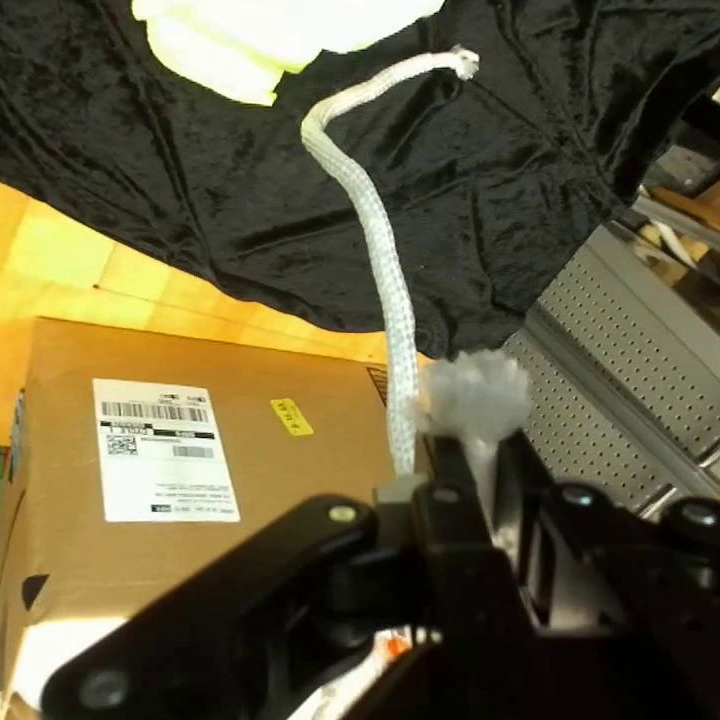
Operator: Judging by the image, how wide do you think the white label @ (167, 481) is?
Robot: 9.9 centimeters.
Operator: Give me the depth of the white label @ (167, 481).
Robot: 56.8 centimeters.
